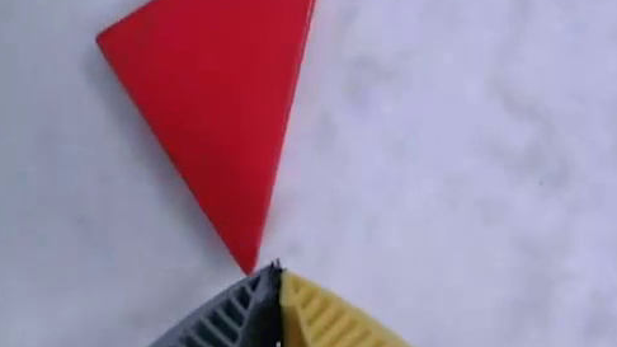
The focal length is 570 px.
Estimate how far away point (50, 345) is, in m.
0.15
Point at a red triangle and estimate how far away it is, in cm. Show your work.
Position in the image: (221, 71)
Edge pixels: (97, 37), (297, 82)
Size in the image = sqrt((297 - 97)**2 + (82 - 37)**2) = 205 px
Actual size ~ 5.0 cm
Depth = focal length * actual size / size in the image = 570 * 5.0 / 205 = 13.9 cm
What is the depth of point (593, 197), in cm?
14.1
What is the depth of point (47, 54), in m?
0.14
